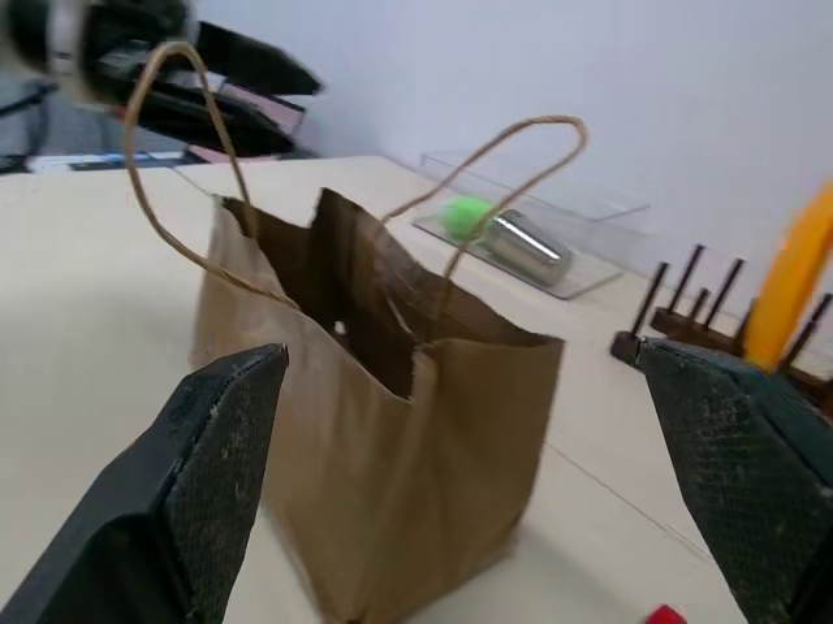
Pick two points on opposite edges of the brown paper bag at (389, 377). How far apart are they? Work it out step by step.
True span ≈ 21.1 cm
Opposite edges: (311, 224), (486, 565)
Span in pixels = √((486 − 311)² + (565 − 224)²) = 383 px
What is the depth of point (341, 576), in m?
0.207
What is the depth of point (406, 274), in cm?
25.4
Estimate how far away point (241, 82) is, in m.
0.292
